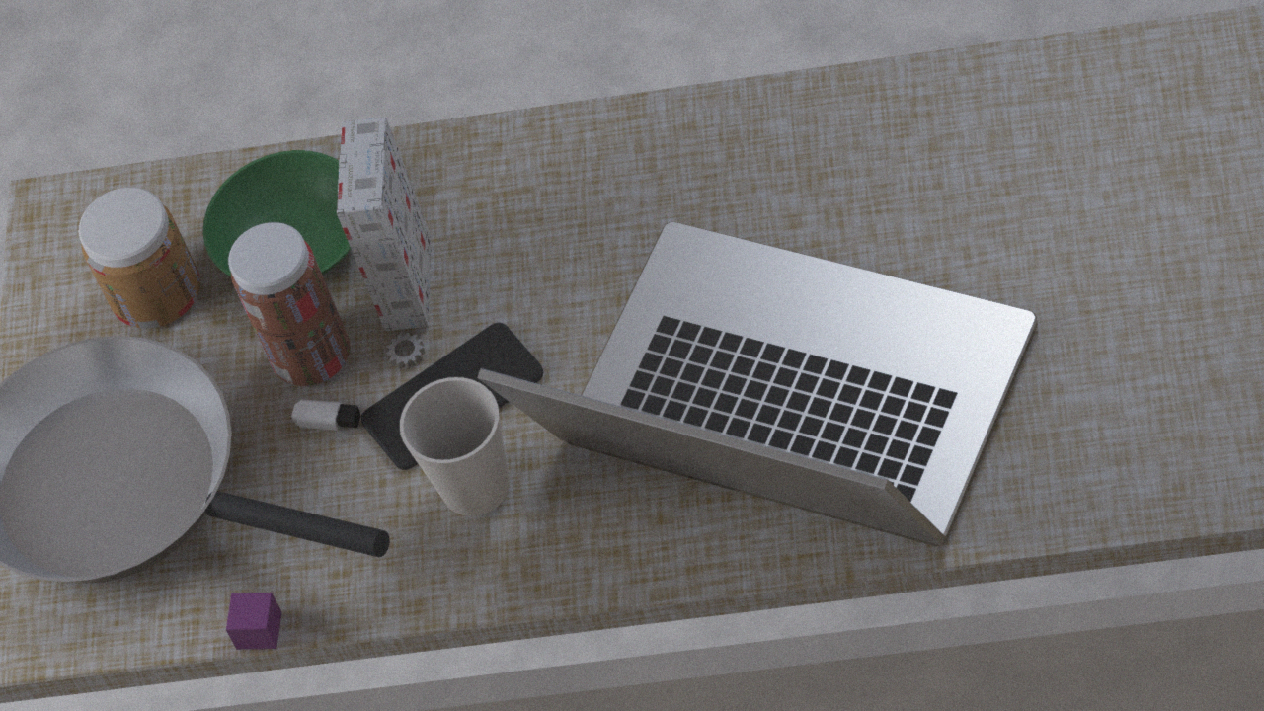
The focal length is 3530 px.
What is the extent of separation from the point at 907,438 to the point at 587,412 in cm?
29.2

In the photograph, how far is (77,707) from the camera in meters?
3.70

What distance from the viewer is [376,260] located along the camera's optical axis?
2.92 metres

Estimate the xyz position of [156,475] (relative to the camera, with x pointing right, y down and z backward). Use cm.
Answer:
(-39.9, 10.1, -296.4)

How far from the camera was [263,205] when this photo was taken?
3097mm

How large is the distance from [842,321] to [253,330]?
51.3 cm

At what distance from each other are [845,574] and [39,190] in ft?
2.79

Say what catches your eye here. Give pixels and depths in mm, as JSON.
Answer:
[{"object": "gear", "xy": [409, 358], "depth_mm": 2980}, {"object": "jar", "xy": [288, 304], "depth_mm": 2890}]

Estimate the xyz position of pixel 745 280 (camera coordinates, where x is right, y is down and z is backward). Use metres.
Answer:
(0.095, -0.063, -2.961)

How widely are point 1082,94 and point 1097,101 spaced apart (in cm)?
1.5

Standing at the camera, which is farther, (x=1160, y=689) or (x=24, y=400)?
(x=24, y=400)

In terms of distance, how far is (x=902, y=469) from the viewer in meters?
2.83

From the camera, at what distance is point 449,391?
285.4cm

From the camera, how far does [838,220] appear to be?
299.3 cm

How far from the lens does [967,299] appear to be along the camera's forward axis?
291.2 centimetres

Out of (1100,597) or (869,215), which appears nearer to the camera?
(869,215)

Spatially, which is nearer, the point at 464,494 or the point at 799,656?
the point at 799,656

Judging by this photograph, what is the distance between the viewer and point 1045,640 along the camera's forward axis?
217.3 centimetres
